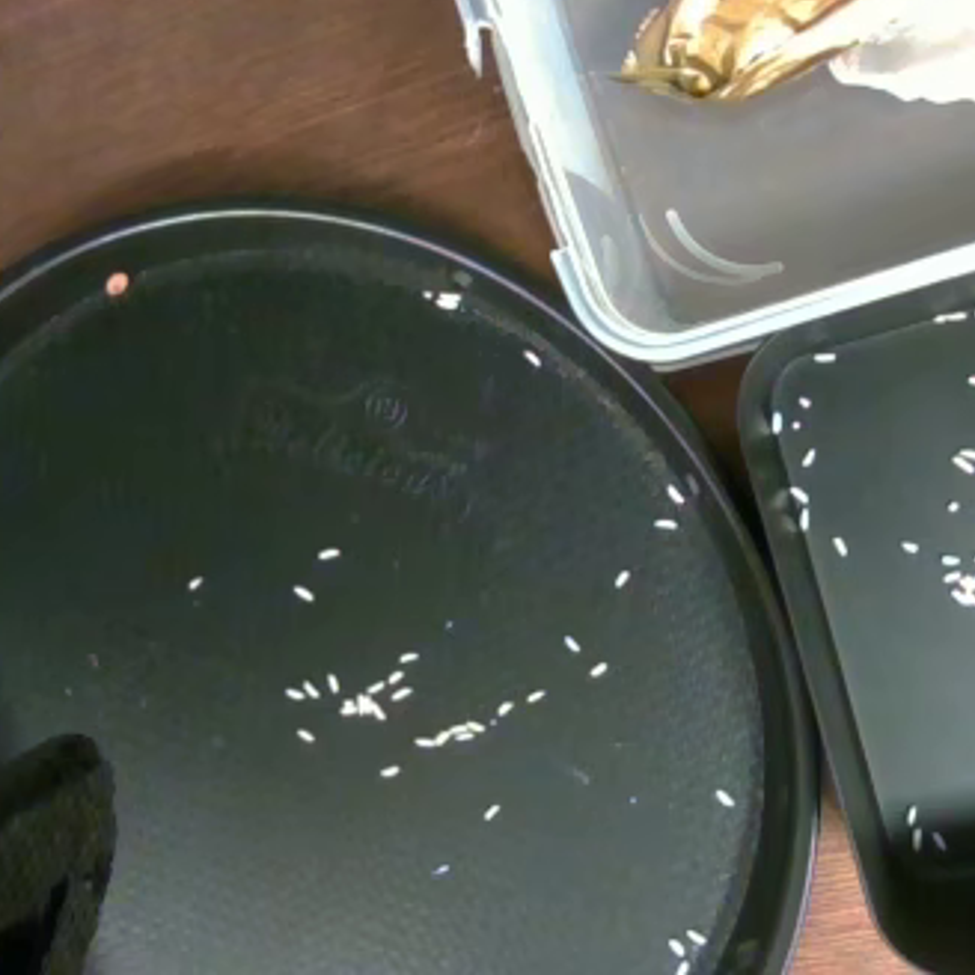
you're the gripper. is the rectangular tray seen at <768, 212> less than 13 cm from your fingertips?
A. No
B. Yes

A. No

